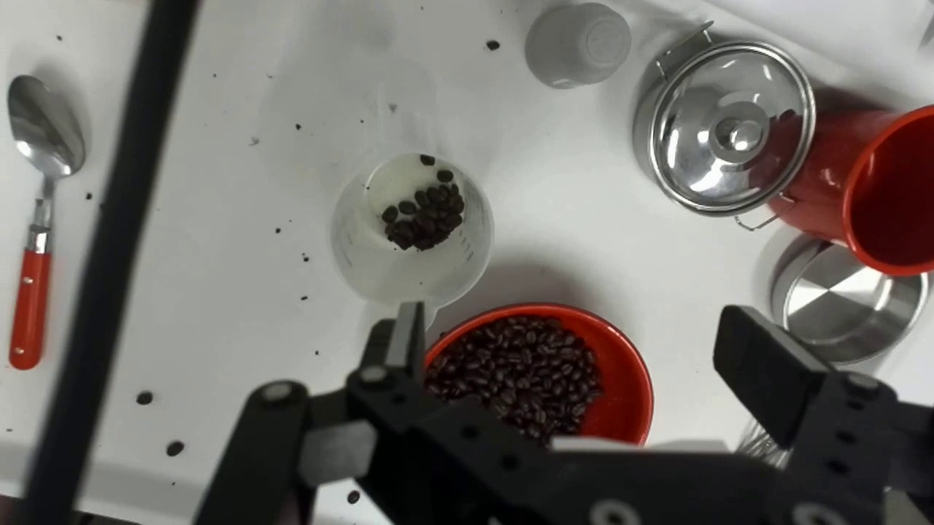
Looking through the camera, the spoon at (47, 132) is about 29 cm away.
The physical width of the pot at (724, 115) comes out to 10 cm.
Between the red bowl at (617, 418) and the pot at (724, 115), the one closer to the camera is the pot.
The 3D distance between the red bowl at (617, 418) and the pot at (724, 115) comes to 21 cm.
